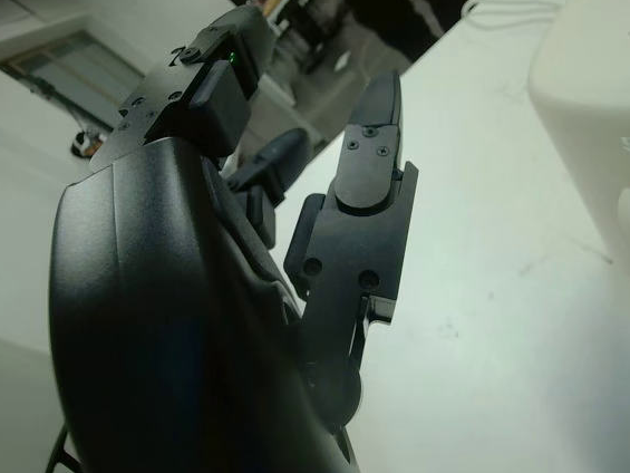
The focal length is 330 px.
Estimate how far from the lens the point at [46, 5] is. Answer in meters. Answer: 2.82
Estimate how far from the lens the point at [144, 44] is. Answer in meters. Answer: 3.26
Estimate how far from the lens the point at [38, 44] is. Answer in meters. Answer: 2.73
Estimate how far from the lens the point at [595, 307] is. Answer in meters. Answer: 0.20
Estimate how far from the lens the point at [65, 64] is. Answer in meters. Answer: 2.86
